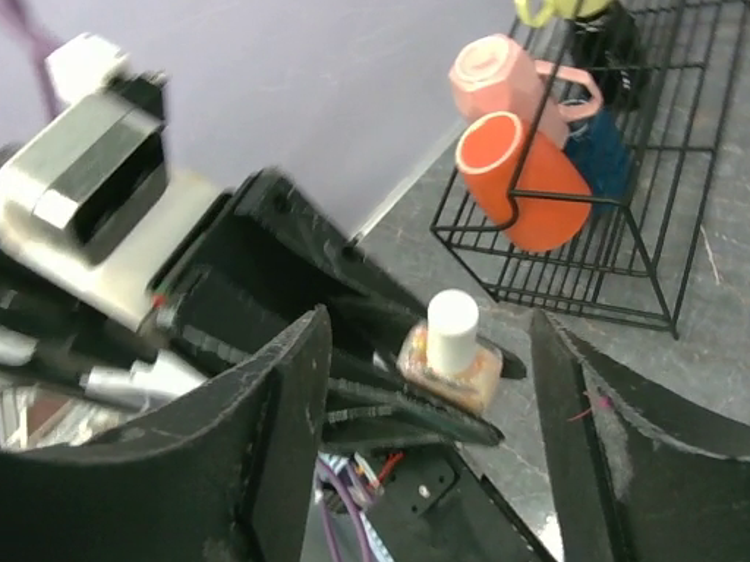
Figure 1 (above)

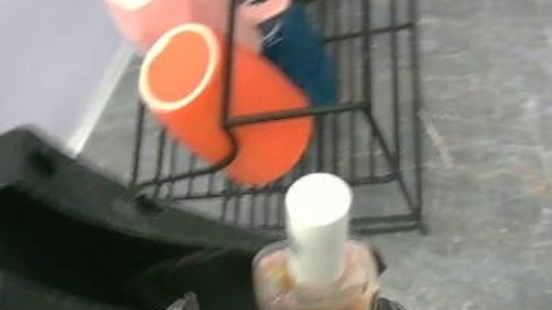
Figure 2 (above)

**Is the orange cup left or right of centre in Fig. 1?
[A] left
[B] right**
[B] right

